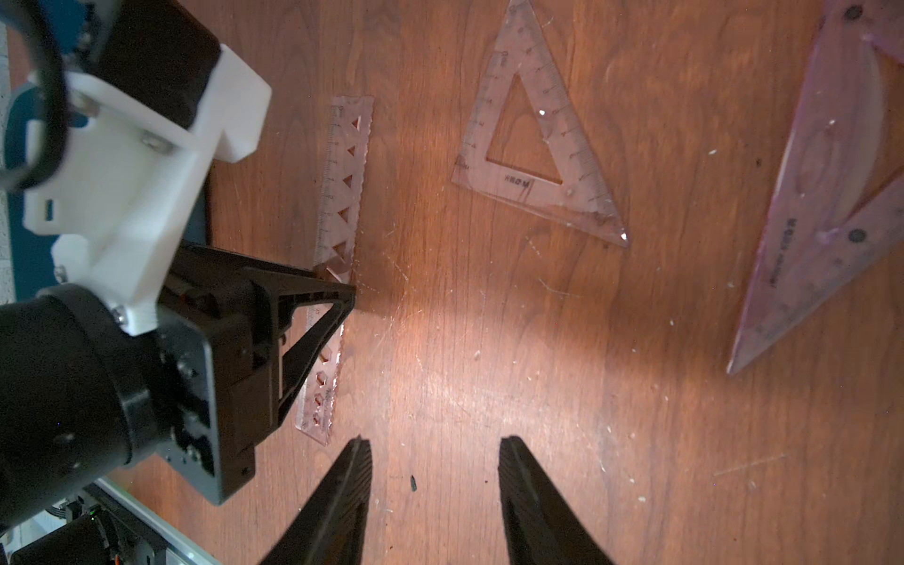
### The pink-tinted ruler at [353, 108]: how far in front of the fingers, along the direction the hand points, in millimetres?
141 millimetres

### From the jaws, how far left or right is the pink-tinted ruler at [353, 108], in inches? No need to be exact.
2 inches to the left

